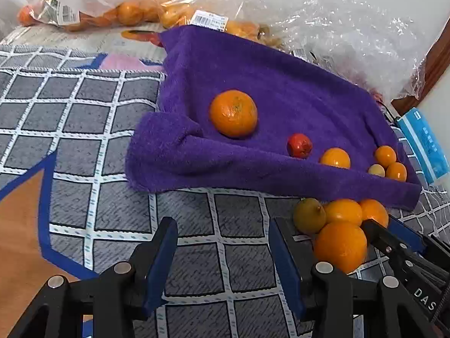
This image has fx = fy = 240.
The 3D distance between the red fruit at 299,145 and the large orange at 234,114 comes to 6.8 centimeters.
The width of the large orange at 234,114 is 3.9 centimeters.
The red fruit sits 20.5 centimeters from the camera.
